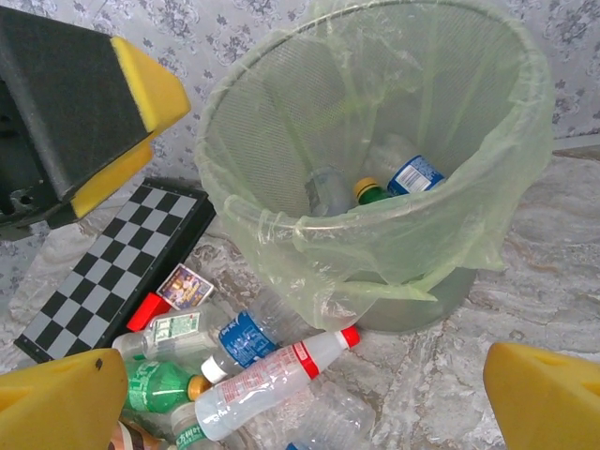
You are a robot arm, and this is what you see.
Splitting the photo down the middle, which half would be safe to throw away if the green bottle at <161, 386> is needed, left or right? Right
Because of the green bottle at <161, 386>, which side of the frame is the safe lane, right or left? Right
